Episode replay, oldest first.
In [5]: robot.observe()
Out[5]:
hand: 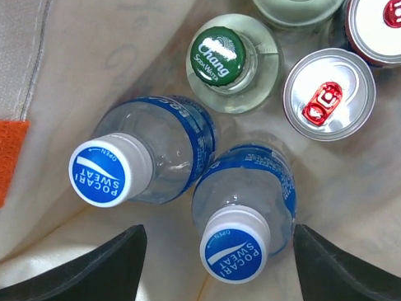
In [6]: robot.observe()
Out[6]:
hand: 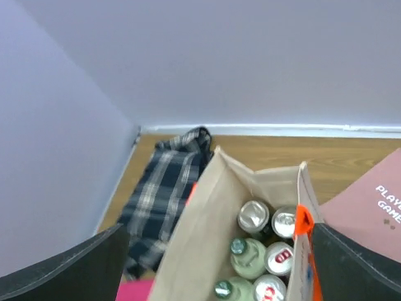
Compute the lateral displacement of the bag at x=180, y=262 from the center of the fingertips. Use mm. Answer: Left 64 mm
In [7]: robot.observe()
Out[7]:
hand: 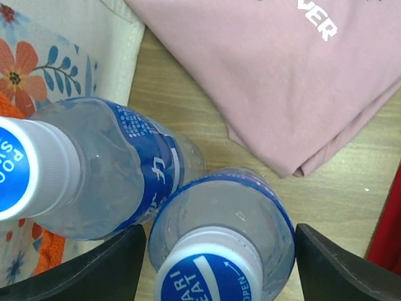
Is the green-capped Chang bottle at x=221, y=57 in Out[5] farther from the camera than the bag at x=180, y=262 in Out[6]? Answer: Nope
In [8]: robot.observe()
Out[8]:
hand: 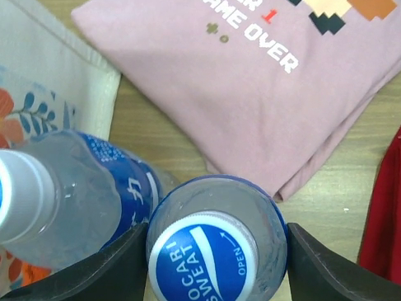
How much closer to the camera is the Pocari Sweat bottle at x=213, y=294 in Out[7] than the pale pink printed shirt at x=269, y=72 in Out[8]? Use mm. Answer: 189 mm
